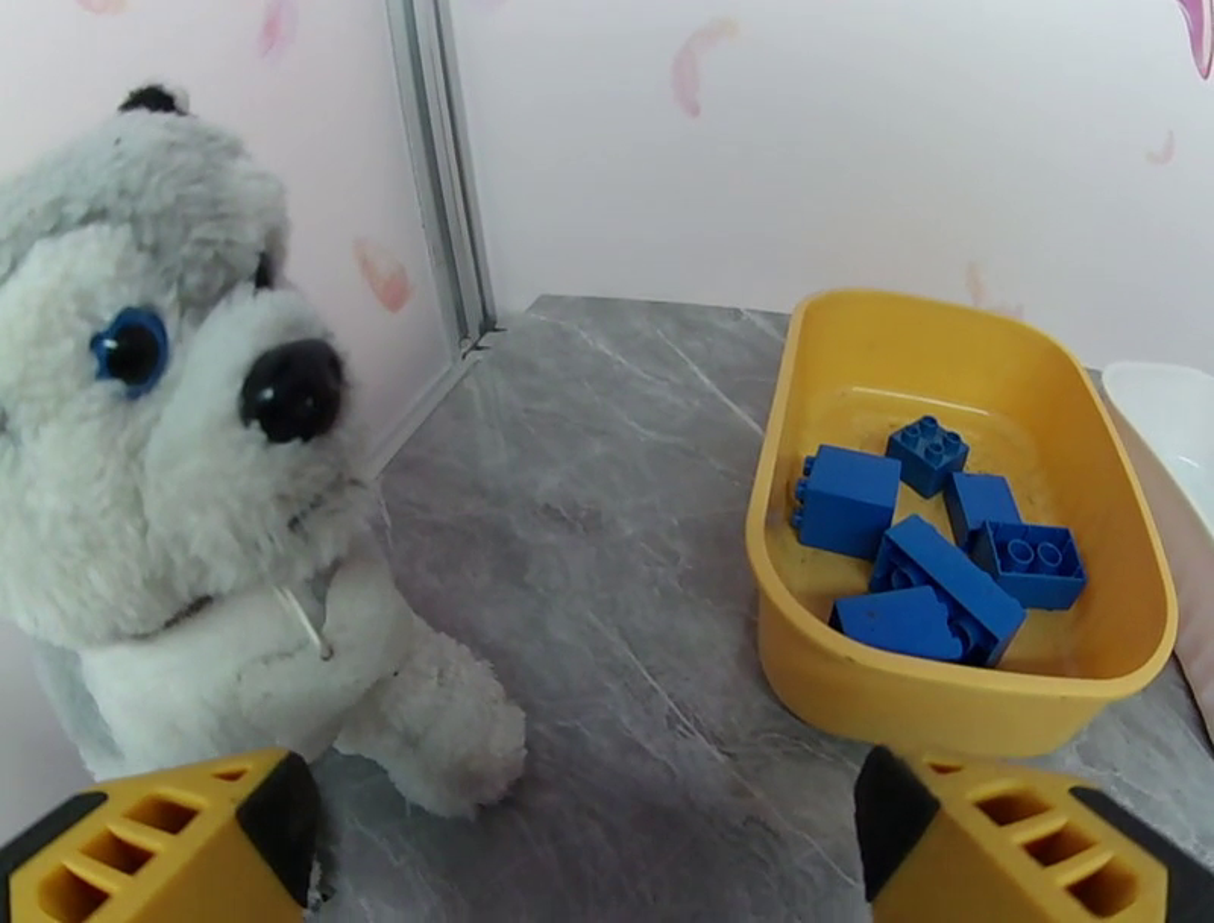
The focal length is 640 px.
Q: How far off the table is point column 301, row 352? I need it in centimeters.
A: ~16.0 cm
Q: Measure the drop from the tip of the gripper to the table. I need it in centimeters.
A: ~10.6 cm
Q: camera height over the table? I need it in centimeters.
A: ~20.0 cm
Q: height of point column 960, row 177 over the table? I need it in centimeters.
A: ~12.2 cm
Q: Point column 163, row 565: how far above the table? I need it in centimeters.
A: ~14.0 cm
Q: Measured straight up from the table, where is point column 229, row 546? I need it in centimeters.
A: ~13.9 cm
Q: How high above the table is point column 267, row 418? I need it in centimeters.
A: ~15.5 cm
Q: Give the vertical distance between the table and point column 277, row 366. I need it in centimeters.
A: ~16.0 cm
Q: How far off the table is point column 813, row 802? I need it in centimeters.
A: ~0.0 cm
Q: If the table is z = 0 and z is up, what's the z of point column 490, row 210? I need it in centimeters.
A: ~7.4 cm
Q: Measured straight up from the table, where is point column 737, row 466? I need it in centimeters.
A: ~0.0 cm
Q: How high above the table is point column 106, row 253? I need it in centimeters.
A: ~18.9 cm
